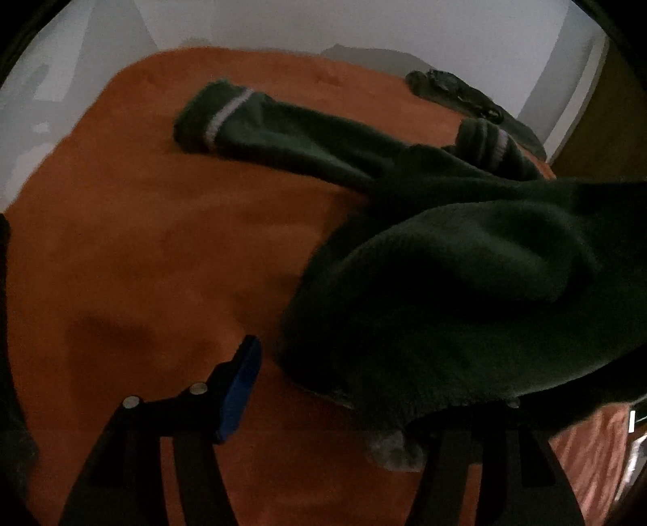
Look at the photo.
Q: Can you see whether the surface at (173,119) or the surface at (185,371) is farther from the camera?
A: The surface at (173,119).
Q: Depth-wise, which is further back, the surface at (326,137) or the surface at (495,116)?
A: The surface at (495,116).
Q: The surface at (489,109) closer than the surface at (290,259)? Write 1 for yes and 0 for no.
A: 0
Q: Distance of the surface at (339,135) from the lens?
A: 26.4 cm.
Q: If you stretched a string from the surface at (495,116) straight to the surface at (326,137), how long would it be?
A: 64.5 cm.
